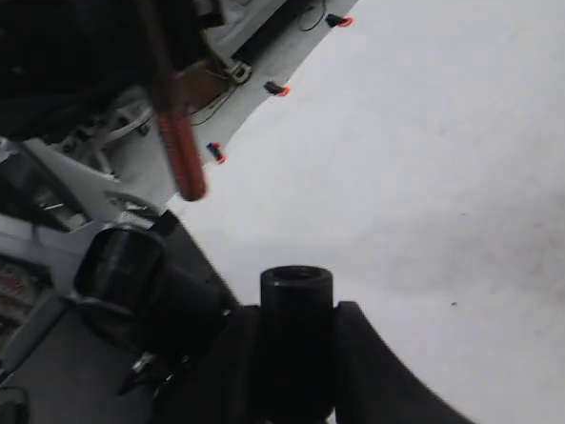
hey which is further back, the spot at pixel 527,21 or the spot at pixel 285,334 the spot at pixel 527,21
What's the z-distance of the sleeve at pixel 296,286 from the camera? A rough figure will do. approximately 11 cm
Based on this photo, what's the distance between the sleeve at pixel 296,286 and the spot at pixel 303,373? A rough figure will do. approximately 2 cm
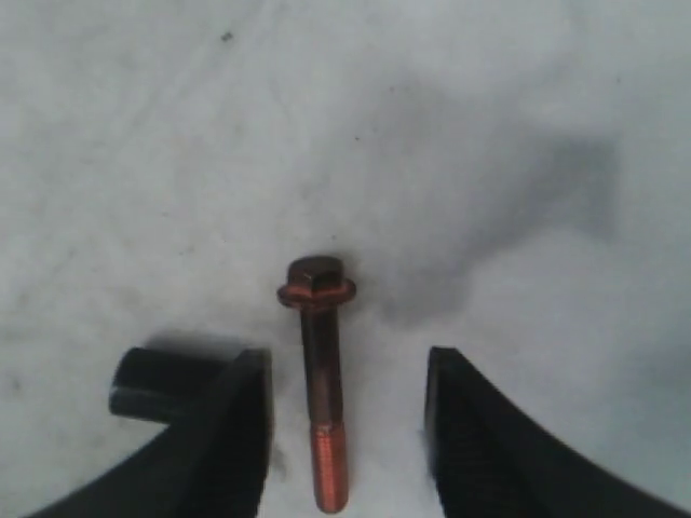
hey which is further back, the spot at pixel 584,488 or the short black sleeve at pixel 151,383 the short black sleeve at pixel 151,383
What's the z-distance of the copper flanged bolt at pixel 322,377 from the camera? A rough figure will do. approximately 15 cm
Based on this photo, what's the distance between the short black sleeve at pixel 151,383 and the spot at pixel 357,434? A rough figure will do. approximately 6 cm
